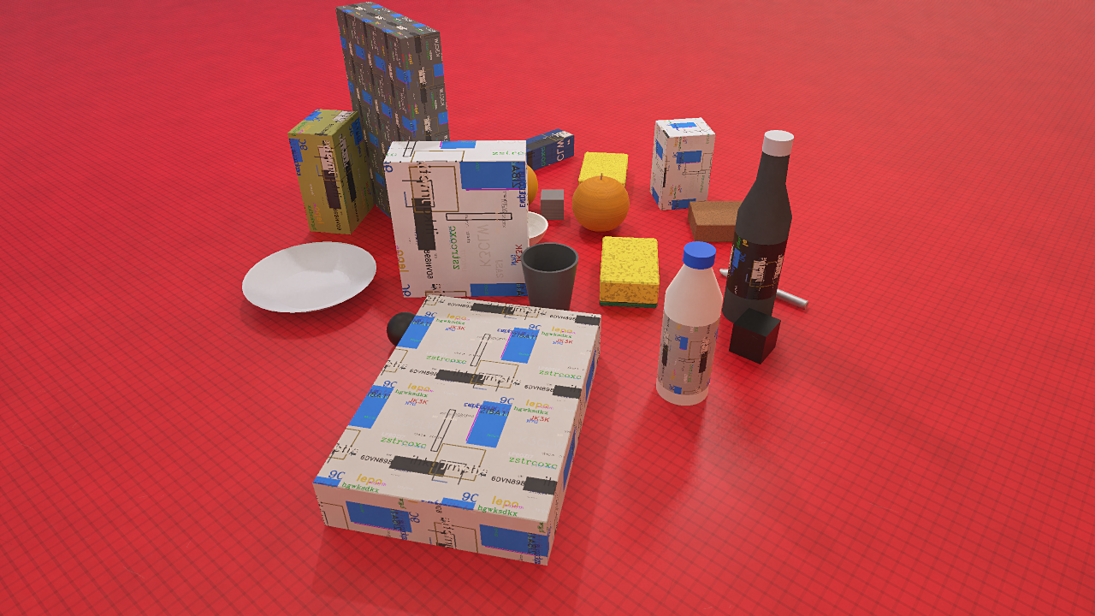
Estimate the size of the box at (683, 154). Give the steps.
True size ≈ 13.2 cm
Endpoints: (679, 208), (686, 119)
Apparent size = √((686 - 679)² + (208 - 119)²) = 89 px
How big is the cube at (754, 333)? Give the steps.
True size ≈ 5.4 cm
Endpoints: (745, 357), (762, 313)
Apparent size = √((762 - 745)² + (357 - 313)²) = 47 px
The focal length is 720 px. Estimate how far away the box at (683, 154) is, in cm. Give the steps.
Distance = focal length · true size / apparent size = 720 · 13.2 / 89 = 106.8 cm
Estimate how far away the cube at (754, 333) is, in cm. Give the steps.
Distance = focal length · true size / apparent size = 720 · 5.4 / 47 = 82.7 cm
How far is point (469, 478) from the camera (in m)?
0.61
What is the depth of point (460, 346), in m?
0.76
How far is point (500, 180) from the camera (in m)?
0.84
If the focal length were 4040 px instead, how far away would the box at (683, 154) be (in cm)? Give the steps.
Distance = focal length · true size / apparent size = 4040 · 13.2 / 89 = 599.2 cm
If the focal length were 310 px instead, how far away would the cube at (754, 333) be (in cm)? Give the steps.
Distance = focal length · true size / apparent size = 310 · 5.4 / 47 = 35.6 cm
